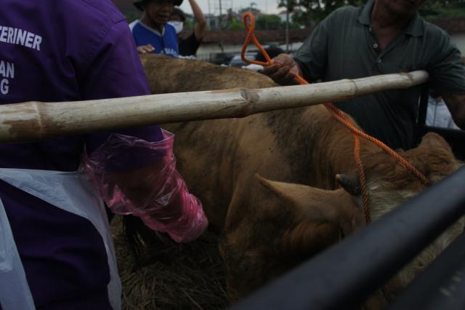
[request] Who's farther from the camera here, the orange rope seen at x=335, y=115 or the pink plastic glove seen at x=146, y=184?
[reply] orange rope
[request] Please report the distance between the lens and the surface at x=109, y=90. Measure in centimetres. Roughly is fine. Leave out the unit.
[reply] 141
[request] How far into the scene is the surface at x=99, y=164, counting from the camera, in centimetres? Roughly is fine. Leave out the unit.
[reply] 150
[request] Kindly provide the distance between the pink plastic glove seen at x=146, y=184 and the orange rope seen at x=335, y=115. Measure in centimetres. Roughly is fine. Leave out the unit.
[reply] 70
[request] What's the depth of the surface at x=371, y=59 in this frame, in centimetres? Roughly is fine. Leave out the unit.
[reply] 241
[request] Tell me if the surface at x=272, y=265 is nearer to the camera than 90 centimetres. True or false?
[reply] False
